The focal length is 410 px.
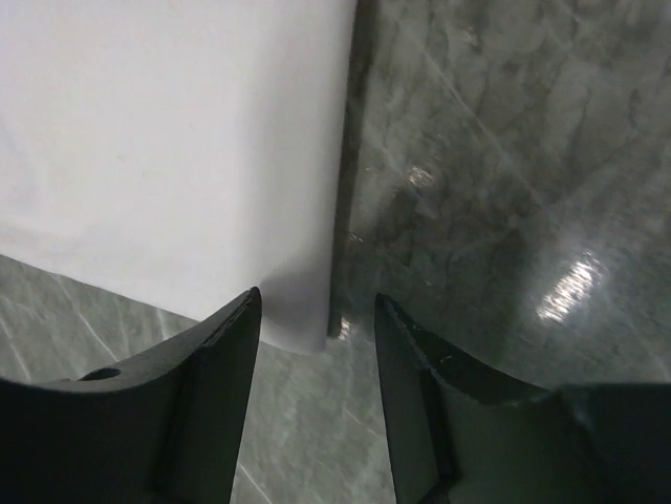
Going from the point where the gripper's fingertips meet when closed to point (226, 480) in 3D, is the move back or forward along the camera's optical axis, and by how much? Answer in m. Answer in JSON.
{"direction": "back", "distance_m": 0.042}

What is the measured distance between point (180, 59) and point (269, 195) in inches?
2.62

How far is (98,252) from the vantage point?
0.204m

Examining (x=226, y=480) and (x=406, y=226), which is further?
(x=406, y=226)

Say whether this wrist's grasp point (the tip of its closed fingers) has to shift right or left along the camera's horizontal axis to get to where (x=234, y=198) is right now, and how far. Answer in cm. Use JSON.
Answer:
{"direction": "left", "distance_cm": 3.5}

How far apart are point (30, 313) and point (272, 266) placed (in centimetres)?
17.7

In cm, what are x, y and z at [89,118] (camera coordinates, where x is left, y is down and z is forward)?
(11.3, -6.3, 18.8)

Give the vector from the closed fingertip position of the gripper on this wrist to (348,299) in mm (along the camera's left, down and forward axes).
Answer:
(-12, 0, 9)

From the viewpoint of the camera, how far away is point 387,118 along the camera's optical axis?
0.139 metres

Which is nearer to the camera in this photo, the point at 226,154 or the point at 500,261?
the point at 500,261

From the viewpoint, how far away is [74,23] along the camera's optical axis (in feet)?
0.590

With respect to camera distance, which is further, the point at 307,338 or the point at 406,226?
the point at 307,338

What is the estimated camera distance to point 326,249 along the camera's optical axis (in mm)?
156

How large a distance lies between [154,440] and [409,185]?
0.353ft

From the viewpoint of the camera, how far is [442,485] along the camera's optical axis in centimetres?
6.7

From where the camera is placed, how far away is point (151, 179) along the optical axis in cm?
18.1

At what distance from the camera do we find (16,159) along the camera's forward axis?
21.4cm

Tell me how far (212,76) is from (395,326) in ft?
0.396

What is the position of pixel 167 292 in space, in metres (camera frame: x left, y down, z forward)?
(0.078, 0.018, 0.192)

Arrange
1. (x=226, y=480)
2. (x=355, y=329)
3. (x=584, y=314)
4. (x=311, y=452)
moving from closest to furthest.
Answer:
(x=226, y=480)
(x=584, y=314)
(x=355, y=329)
(x=311, y=452)

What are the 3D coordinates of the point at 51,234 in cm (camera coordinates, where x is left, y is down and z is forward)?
(15.0, -1.1, 21.5)

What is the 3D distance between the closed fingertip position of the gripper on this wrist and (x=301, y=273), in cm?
1.7

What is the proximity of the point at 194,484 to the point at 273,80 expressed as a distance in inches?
5.15

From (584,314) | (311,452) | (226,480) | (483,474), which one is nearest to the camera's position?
(483,474)

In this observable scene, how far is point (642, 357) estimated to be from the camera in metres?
0.124

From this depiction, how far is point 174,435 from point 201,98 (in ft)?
0.440

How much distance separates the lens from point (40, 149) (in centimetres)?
20.5
